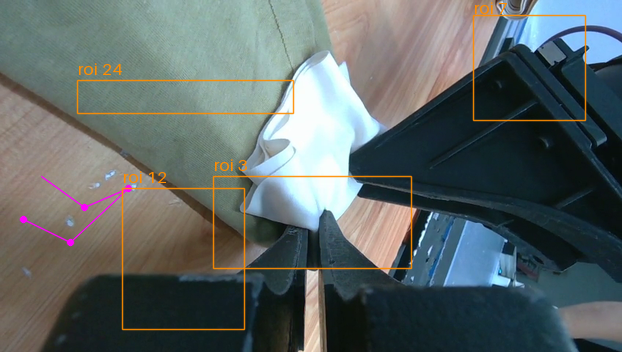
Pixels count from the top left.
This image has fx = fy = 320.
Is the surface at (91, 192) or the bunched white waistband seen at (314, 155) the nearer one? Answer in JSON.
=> {"result": "surface at (91, 192)"}
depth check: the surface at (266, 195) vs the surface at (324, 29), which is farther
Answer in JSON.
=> {"result": "surface at (324, 29)"}
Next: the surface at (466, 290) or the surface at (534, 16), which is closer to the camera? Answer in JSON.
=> {"result": "surface at (466, 290)"}
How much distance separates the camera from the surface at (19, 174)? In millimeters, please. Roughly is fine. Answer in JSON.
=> {"result_mm": 76}
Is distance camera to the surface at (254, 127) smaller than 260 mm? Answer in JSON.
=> {"result": true}
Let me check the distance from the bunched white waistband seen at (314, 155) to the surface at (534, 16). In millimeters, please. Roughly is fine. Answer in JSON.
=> {"result_mm": 644}
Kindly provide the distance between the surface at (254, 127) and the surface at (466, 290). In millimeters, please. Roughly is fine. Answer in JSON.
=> {"result_mm": 106}
